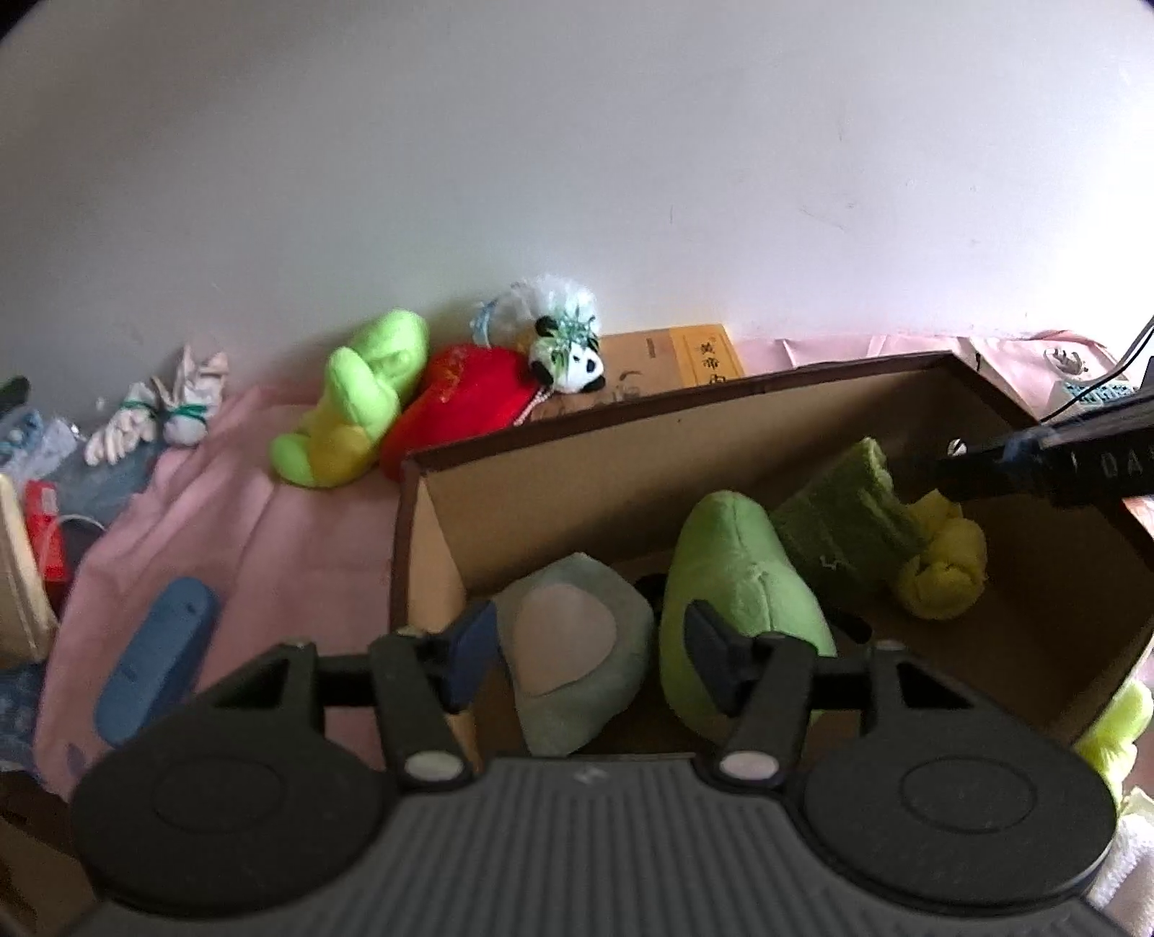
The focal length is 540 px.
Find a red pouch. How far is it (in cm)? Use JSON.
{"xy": [474, 391], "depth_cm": 40.3}
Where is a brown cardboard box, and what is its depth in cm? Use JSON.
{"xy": [606, 483], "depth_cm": 27.5}
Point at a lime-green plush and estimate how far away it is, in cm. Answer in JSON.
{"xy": [362, 375], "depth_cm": 36.7}
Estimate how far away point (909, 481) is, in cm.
31.2
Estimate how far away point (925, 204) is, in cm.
41.3
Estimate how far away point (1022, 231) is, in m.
0.412
